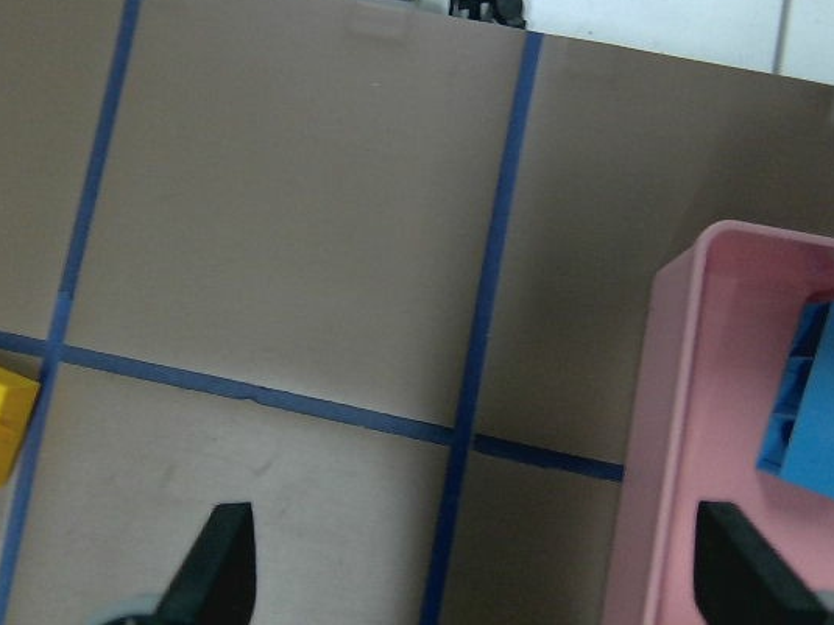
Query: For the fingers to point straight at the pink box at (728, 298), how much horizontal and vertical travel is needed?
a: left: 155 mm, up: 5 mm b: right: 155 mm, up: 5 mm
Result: b: right: 155 mm, up: 5 mm
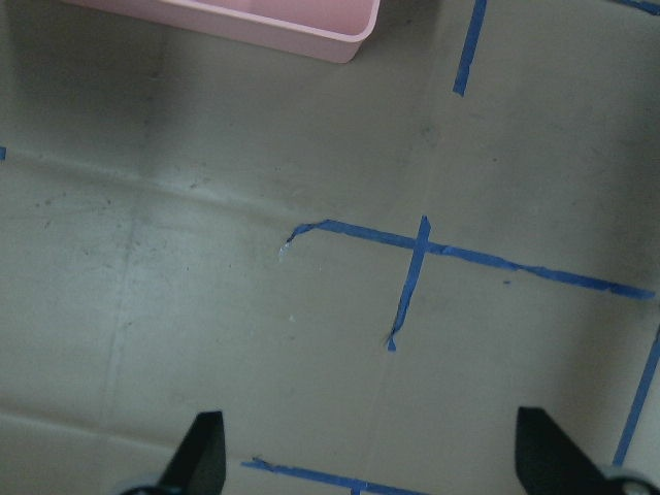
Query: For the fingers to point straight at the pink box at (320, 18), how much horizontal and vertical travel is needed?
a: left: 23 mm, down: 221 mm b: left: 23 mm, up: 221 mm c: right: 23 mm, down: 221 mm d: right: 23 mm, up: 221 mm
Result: b: left: 23 mm, up: 221 mm
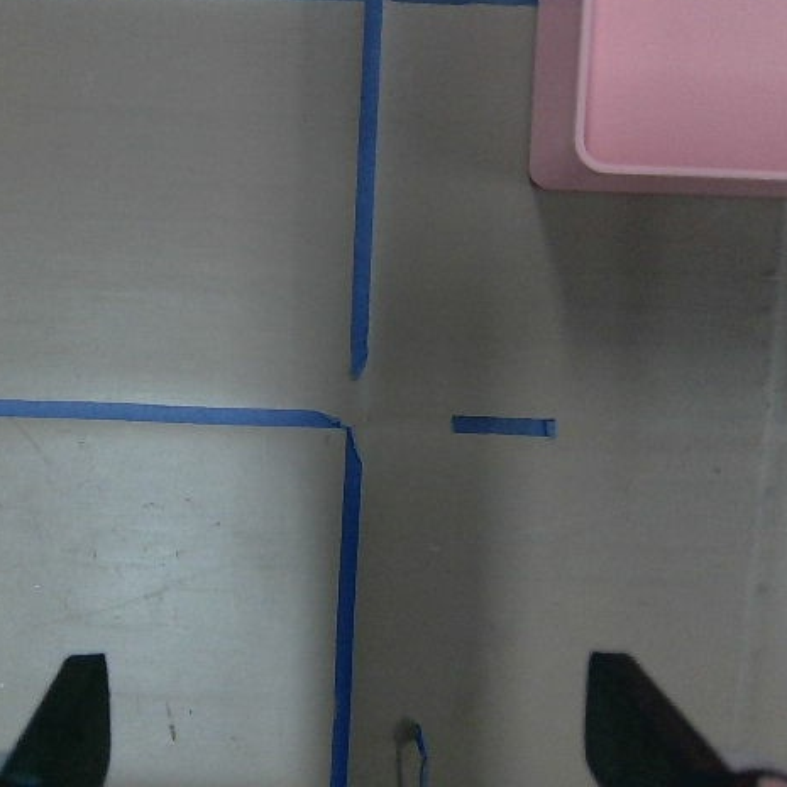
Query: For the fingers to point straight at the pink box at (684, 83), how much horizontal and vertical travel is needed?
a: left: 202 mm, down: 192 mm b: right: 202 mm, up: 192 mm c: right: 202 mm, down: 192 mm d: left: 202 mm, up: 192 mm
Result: b: right: 202 mm, up: 192 mm
